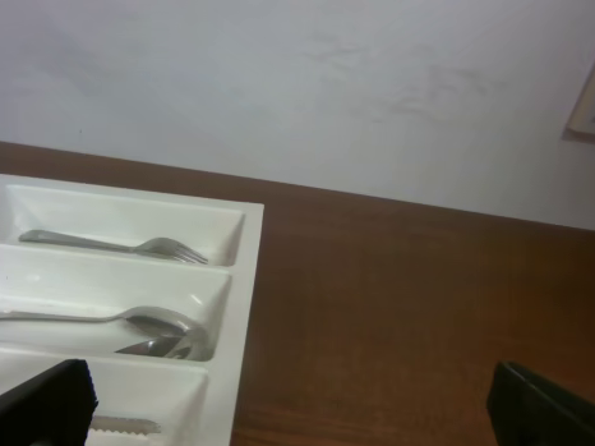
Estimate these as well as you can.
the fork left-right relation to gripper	left
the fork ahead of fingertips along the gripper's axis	0.300 m
